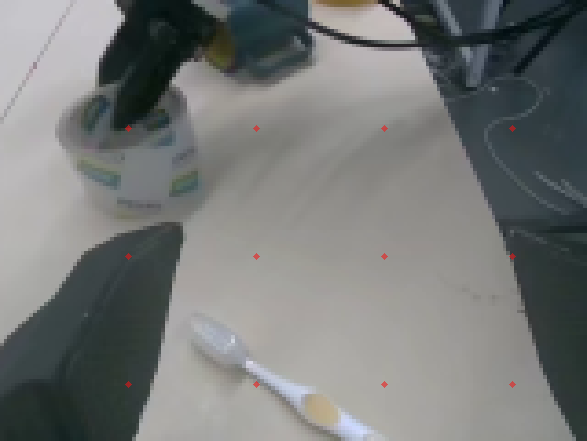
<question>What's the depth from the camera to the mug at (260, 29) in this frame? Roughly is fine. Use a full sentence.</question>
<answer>The mug at (260, 29) has a depth from the camera of 436 mm.</answer>
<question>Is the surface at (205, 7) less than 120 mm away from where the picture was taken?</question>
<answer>no</answer>
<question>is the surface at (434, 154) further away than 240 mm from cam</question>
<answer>yes</answer>
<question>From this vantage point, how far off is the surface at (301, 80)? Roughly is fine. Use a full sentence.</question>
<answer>The surface at (301, 80) has a depth from the camera of 471 mm.</answer>
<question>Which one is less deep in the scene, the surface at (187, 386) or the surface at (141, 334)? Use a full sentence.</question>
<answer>For the surface at (187, 386) versus the surface at (141, 334), closer to the camera is the surface at (141, 334).</answer>
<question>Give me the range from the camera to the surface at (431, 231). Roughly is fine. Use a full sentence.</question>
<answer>Measured from the camera, the surface at (431, 231) is 332 mm away.</answer>
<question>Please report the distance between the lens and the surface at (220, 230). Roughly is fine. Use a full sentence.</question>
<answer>The camera sees the surface at (220, 230) at a depth of 348 mm.</answer>
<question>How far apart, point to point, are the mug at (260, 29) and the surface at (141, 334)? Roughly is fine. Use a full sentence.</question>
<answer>Taking depth into account, the mug at (260, 29) and the surface at (141, 334) are 407 mm apart.</answer>
